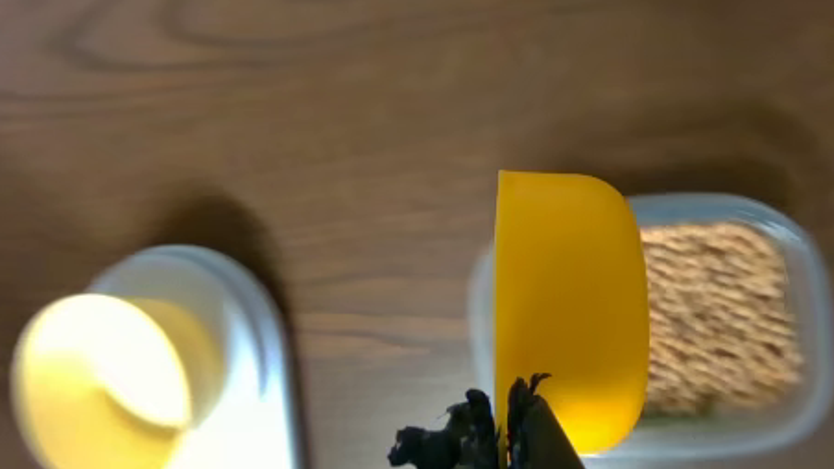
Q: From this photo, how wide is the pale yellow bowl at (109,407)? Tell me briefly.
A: 0.112 m
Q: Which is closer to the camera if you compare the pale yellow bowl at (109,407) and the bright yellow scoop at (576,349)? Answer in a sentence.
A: That would be the bright yellow scoop.
